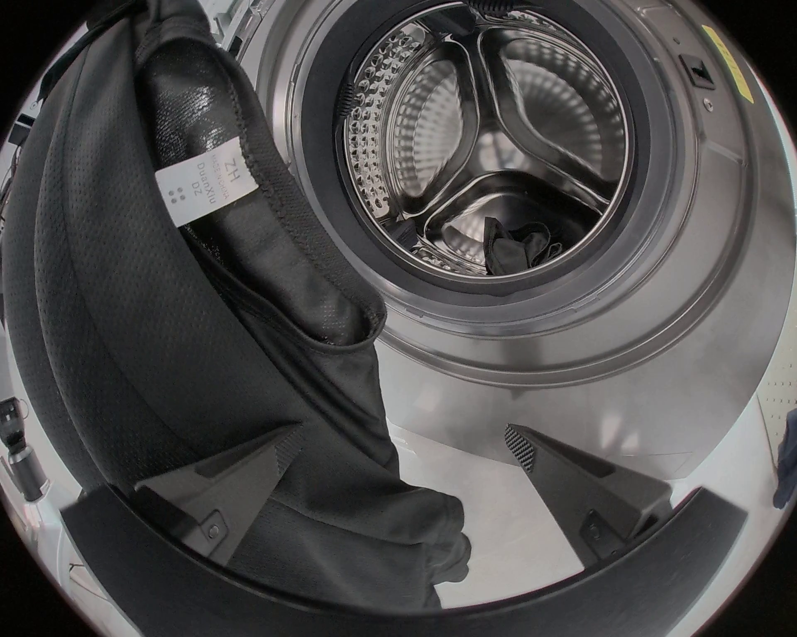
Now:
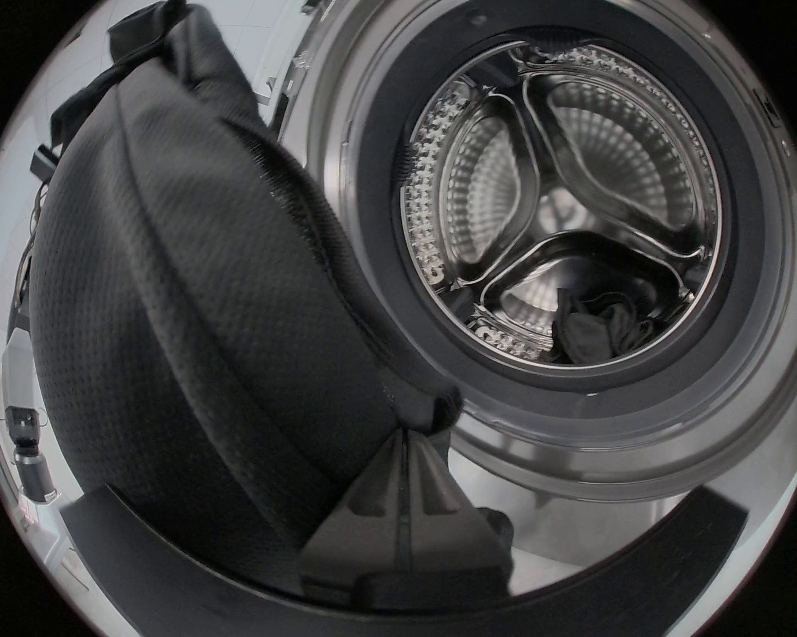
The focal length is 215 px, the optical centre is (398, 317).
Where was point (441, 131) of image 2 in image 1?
[391, 70]
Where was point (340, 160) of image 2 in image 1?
[287, 97]
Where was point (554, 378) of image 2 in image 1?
[475, 284]
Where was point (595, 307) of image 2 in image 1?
[518, 235]
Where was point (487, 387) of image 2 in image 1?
[416, 290]
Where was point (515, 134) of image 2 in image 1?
[463, 79]
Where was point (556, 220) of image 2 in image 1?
[498, 161]
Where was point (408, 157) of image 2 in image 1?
[352, 94]
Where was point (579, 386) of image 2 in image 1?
[494, 290]
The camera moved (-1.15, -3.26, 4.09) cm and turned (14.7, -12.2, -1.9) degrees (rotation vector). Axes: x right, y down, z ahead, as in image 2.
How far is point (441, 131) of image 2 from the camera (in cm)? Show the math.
Match in image 1: (391, 70)
Lens distortion: too large to triangulate
Estimated depth ≈ 31.9 cm
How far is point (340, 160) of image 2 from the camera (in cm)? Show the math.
Match in image 1: (287, 97)
Lens distortion: too large to triangulate
Estimated depth ≈ 18.1 cm
